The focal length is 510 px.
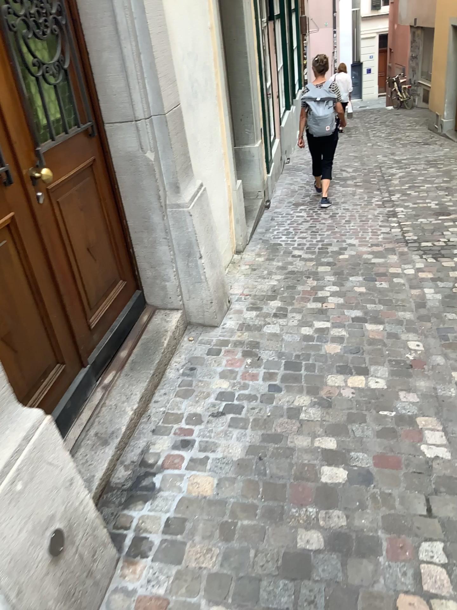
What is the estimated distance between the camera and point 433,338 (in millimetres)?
2896

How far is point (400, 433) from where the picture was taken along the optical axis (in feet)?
7.09

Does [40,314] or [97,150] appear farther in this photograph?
[97,150]

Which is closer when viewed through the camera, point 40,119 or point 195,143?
point 40,119

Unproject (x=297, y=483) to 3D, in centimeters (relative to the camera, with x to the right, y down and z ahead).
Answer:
(27, 71, 195)

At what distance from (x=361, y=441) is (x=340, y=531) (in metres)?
0.48

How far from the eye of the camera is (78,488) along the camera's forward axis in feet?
4.97

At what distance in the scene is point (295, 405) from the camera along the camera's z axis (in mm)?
2396

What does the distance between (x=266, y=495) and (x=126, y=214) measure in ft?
5.53

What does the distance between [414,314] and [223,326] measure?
1.20m

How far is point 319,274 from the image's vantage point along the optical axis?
3.89m

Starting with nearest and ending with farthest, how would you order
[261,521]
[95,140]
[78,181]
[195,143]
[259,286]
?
[261,521], [78,181], [95,140], [195,143], [259,286]

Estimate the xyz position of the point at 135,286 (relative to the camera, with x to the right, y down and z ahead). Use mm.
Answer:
(-550, -74, 3035)

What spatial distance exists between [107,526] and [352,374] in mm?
1397

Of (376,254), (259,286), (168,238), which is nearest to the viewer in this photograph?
(168,238)

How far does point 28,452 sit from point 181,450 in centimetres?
96

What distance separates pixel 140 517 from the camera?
6.09ft

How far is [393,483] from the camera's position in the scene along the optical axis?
1.92 meters

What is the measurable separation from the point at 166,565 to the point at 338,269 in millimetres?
2767

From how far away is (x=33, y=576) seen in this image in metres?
1.29

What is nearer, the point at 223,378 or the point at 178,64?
the point at 223,378

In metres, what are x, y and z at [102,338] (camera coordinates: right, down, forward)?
(-0.64, 0.20, 2.58)

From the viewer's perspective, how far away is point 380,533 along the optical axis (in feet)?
5.65
